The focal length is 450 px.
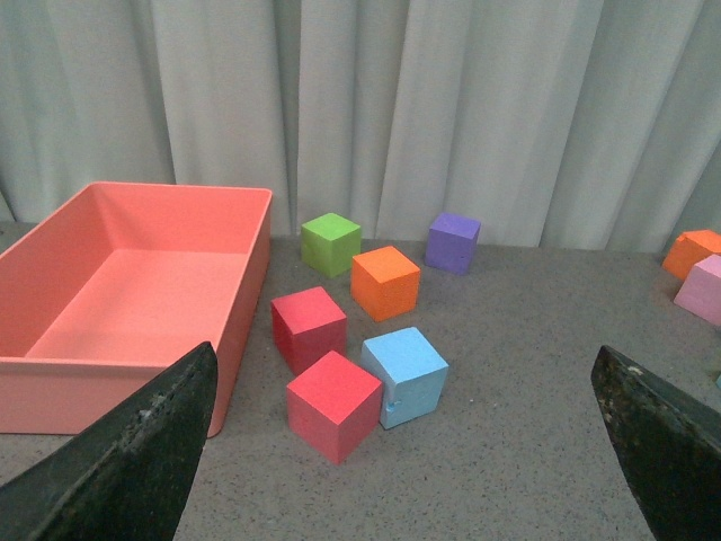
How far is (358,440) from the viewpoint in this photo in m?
0.396

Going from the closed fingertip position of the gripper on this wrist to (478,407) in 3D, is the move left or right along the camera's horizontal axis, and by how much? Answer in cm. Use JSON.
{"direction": "right", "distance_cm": 10.7}

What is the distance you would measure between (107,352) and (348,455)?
28.5cm

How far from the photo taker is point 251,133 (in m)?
0.625

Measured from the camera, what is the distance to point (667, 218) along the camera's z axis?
2.309 feet

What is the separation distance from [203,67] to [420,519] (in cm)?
57.2

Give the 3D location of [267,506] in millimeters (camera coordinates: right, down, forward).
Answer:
(-72, 178, 348)

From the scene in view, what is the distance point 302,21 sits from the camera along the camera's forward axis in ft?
1.740

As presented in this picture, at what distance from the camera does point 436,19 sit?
537 mm

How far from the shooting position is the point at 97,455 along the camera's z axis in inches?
2.56

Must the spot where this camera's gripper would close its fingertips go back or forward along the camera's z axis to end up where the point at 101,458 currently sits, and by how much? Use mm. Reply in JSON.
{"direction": "back", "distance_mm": 37}

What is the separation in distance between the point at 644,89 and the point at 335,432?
23.42 inches

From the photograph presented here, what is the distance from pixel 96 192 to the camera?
587 millimetres

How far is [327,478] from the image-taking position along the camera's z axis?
371 mm

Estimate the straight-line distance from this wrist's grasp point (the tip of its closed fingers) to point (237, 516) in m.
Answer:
0.306

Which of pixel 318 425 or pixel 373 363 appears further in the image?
pixel 373 363

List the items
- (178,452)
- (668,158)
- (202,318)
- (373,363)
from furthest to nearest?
1. (668,158)
2. (202,318)
3. (373,363)
4. (178,452)

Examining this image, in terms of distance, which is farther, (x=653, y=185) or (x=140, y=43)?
(x=653, y=185)

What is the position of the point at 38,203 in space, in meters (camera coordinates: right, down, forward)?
(-0.502, -0.116, 0.696)

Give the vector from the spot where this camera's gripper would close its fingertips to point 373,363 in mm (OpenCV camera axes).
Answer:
(2, 60, 309)

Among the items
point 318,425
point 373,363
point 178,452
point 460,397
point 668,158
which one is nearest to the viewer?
point 178,452

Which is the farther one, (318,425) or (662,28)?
(662,28)

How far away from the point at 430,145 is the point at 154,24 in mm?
384

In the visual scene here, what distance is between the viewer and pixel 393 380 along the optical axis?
15.12 inches

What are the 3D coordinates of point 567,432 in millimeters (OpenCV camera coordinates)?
(198, 148, 427)

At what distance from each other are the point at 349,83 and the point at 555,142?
11.89 inches

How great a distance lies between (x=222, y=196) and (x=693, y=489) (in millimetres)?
599
